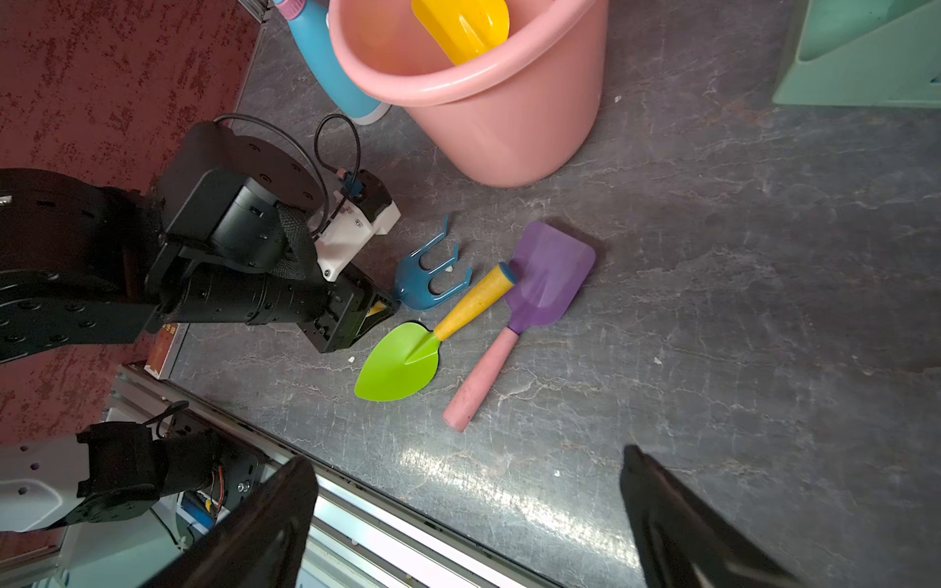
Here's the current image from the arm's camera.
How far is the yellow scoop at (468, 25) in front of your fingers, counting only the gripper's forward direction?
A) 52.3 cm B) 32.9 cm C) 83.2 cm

B

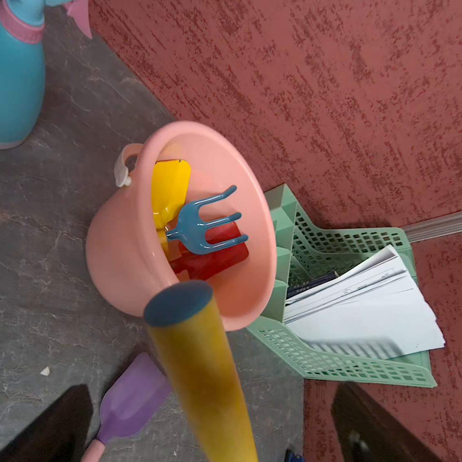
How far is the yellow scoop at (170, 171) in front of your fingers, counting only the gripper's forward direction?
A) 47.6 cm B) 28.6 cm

B

